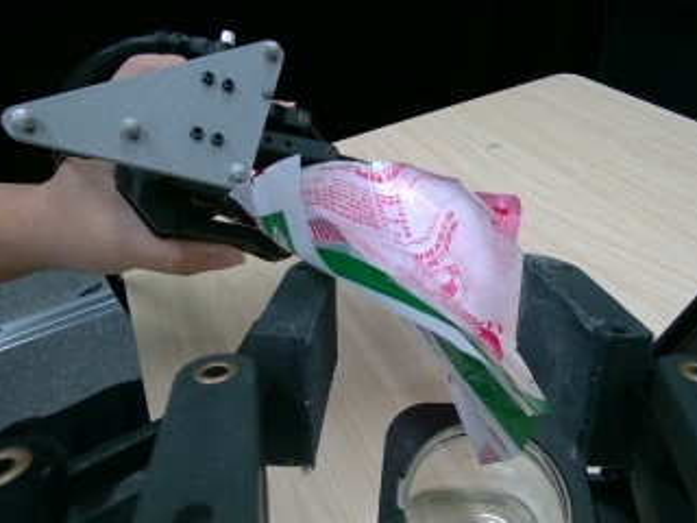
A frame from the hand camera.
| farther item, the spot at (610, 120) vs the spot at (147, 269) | spot at (610, 120) |
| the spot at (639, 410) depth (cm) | 6.9 |
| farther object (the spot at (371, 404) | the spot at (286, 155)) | spot at (371, 404) |
